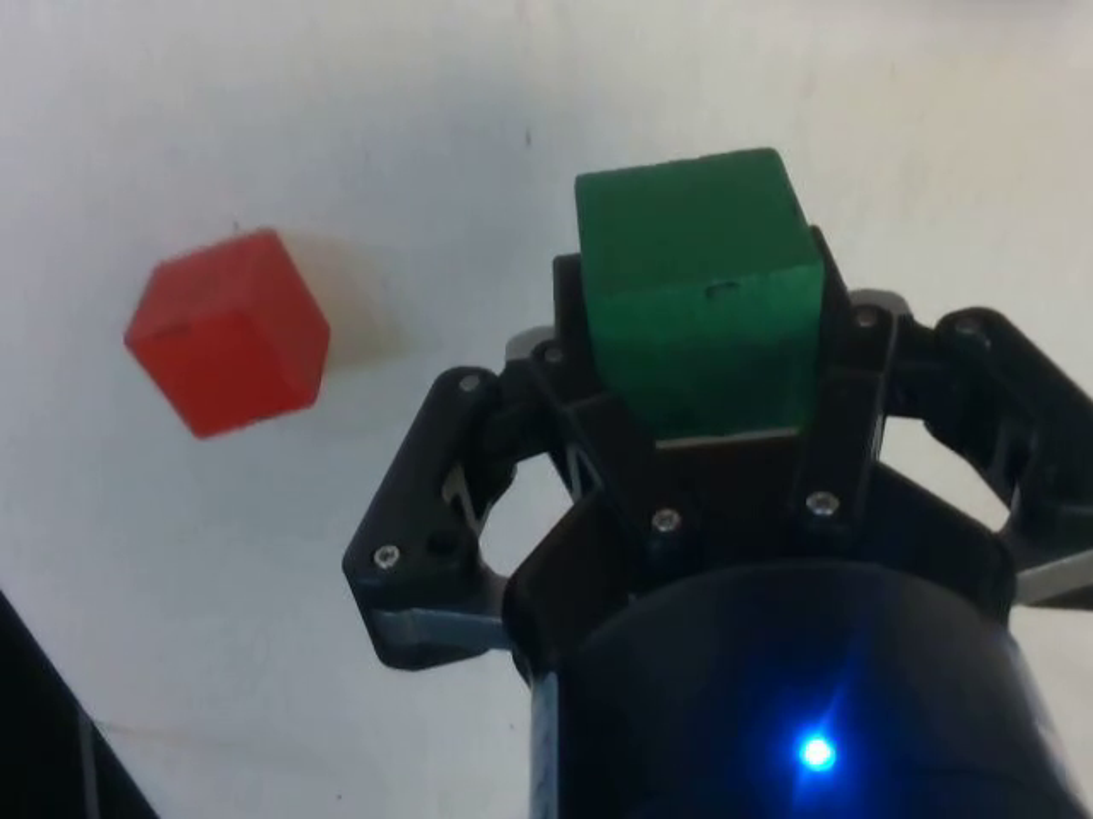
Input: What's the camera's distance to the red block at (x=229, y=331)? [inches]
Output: 14.0 inches
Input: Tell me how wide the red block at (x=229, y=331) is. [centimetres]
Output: 6.8 centimetres
